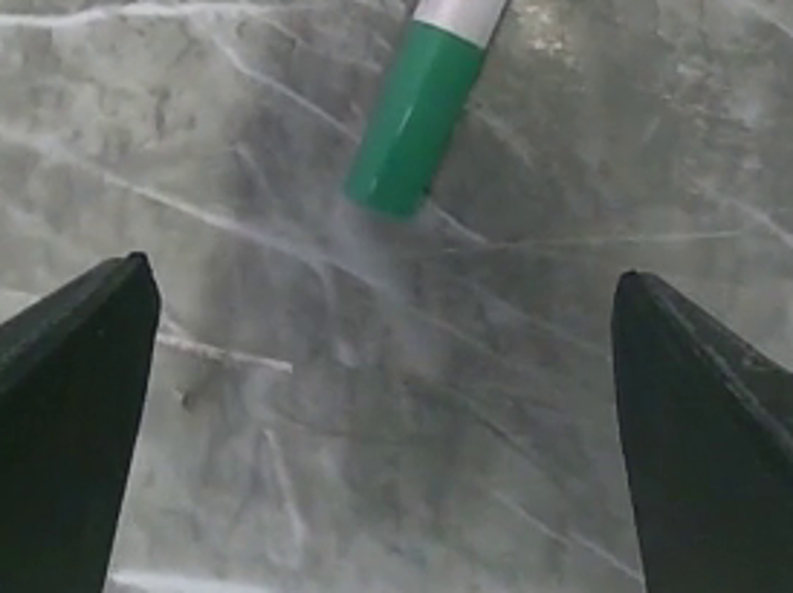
Question: How wide is the green cap from the gripper's point of view?
Answer: 1.2 cm

Question: What's the span of the green cap along its longest direction?
Answer: 3.0 cm

